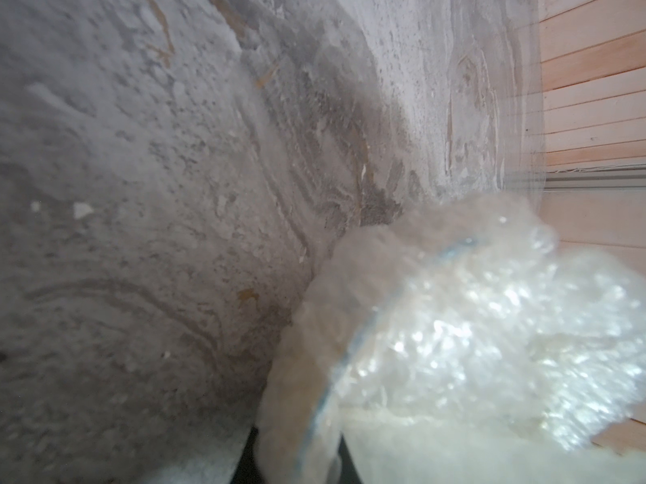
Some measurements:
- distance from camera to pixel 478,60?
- Maybe 23.7 centimetres.
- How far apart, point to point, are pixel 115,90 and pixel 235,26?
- About 4.0 centimetres, straight-line.
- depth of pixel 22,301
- Pixel 22,301 sits about 5.0 centimetres away.
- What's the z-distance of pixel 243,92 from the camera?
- 8.2 centimetres, roughly.
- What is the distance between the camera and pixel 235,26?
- Somewhere near 7.8 centimetres.
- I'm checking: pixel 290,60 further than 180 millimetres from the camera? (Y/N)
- N
